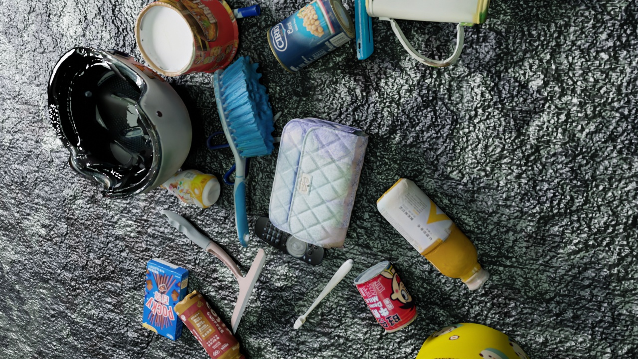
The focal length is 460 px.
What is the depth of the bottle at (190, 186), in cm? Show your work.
Edge pixels: (163, 183), (218, 199)
Real size across the line of sight ≈ 10.4 cm
Apparent size = √((218 − 163)² + (199 − 183)²) = 57 px
Depth = focal length × real size ÷ apparent size = 460 × 10.4 ÷ 57 = 83.9 cm
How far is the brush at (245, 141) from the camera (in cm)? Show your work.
Edge pixels: (219, 69), (247, 244)
Real size across the line of sight ≈ 29.7 cm
Apparent size = √((247 − 219)² + (244 − 69)²) = 177 px
Depth = focal length × real size ÷ apparent size = 460 × 29.7 ÷ 177 = 77.2 cm
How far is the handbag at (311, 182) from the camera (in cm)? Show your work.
Edge pixels: (328, 121), (301, 240)
Real size across the line of sight ≈ 19.4 cm
Apparent size = √((328 − 301)² + (240 − 121)²) = 122 px
Depth = focal length × real size ÷ apparent size = 460 × 19.4 ÷ 122 = 73.1 cm
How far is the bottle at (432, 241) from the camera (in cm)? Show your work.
Edge pixels: (388, 189), (483, 284)
Real size across the line of sight ≈ 19.8 cm
Apparent size = √((483 − 388)² + (284 − 189)²) = 134 px
Depth = focal length × real size ÷ apparent size = 460 × 19.8 ÷ 134 = 68.0 cm
